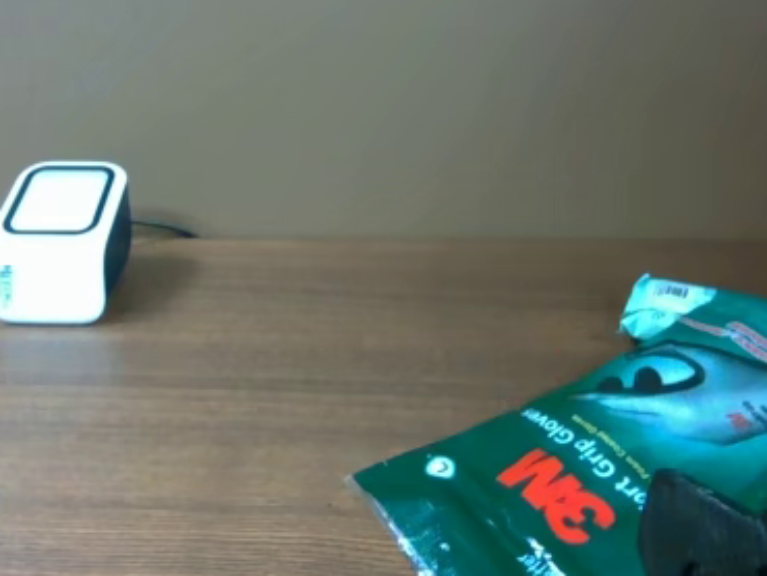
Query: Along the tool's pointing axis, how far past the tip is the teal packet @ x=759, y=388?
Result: About 21.9 cm.
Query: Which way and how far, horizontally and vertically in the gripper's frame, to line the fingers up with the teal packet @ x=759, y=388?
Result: 23.0 cm to the right; 13.8 cm down.
